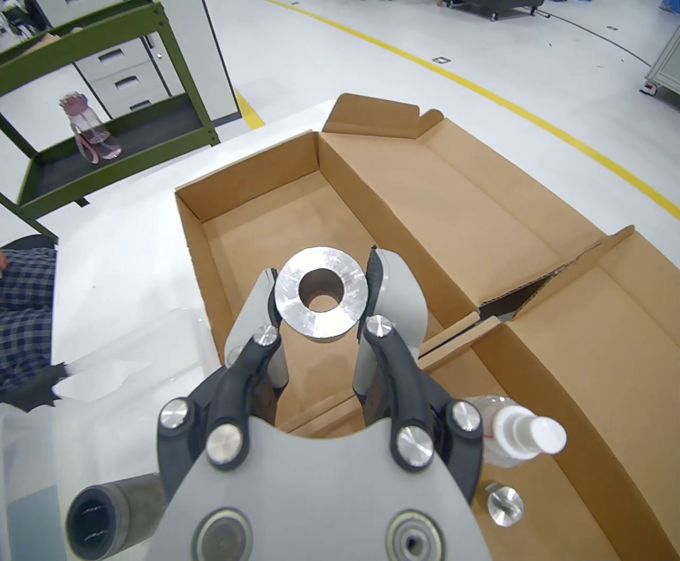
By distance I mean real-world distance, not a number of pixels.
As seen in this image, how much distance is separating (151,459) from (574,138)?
2.086m

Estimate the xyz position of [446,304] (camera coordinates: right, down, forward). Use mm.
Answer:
(115, 31, 241)

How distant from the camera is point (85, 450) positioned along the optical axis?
25.2cm

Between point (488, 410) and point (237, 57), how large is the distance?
3094 mm

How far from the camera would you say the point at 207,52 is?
54.43 inches

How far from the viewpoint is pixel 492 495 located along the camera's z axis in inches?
6.45

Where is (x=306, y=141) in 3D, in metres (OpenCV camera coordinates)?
(-0.030, -0.184, 0.355)

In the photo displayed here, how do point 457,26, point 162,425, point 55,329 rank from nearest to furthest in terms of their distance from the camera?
point 162,425 < point 55,329 < point 457,26

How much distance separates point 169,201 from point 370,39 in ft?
8.920

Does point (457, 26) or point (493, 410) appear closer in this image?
point (493, 410)

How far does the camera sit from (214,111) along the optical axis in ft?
5.244

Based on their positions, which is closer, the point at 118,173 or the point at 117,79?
the point at 118,173

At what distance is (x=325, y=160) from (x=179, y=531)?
0.382 m

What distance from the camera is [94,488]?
175 mm

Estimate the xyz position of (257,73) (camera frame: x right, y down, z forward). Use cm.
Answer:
(-56.0, -162.1, 200.4)

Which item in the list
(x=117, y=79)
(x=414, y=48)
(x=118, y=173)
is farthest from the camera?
(x=414, y=48)

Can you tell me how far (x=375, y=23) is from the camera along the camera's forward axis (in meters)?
2.372

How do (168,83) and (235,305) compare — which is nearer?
(235,305)

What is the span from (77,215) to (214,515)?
23.78 inches

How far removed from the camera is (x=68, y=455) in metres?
0.251

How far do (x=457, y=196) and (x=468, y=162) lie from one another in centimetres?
10.9

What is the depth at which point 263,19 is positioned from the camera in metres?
2.778

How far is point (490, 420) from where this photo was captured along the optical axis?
134mm
